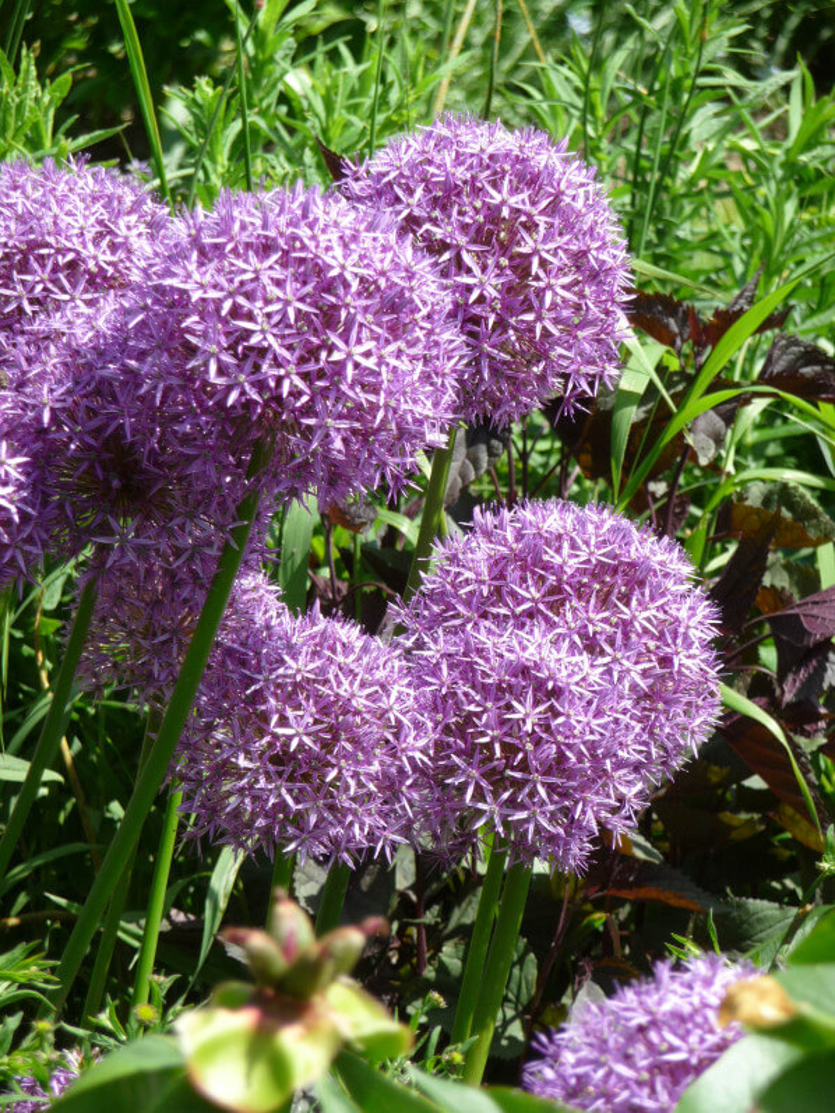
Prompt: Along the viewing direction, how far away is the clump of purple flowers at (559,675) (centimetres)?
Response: 66.4

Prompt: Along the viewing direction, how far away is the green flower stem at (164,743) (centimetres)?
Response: 63.3

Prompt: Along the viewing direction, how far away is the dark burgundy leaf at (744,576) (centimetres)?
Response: 90.8

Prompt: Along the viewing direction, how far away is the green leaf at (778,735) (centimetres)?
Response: 83.3

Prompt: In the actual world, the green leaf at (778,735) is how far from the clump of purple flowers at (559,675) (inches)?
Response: 8.2

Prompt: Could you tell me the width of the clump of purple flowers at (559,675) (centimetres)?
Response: 13.7

